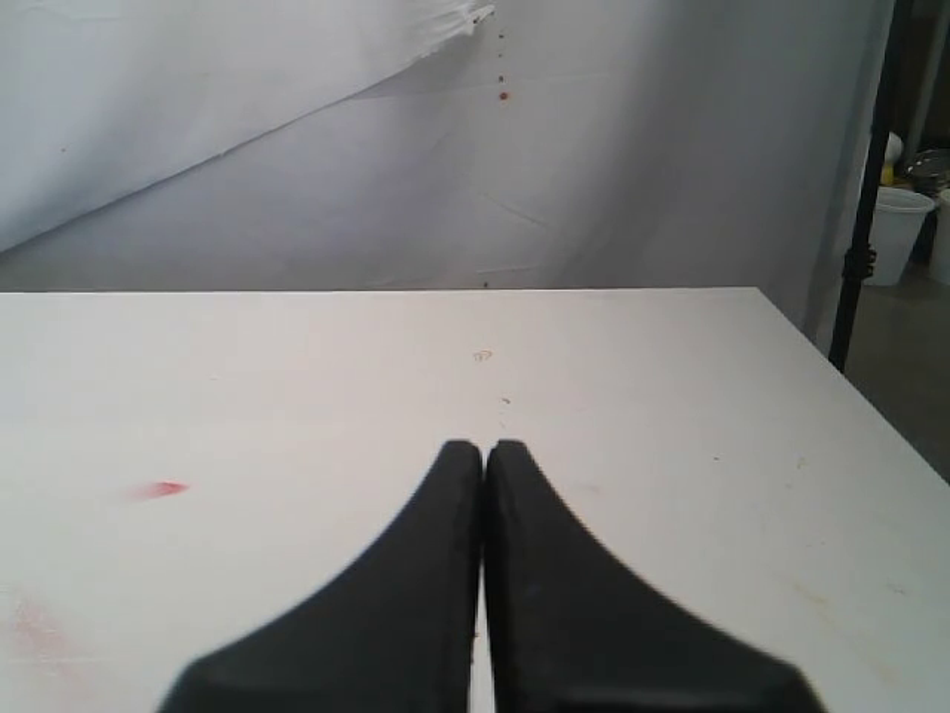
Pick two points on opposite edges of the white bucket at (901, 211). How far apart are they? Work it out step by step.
Real size ≈ 35.7 cm
Opposite edges: (890, 284), (907, 190)
Size in pixels = sqrt((907 - 890)^2 + (284 - 190)^2) = 96 px
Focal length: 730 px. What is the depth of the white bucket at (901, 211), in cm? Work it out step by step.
Distance = focal length * real size / size in pixels = 730 * 35.7 / 96 = 271.5 cm
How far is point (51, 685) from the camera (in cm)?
31.7
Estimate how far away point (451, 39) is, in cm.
84.8
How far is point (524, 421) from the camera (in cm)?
50.9
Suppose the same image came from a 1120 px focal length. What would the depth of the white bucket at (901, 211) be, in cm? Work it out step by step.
Distance = focal length * real size / size in pixels = 1120 * 35.7 / 96 = 416.5 cm
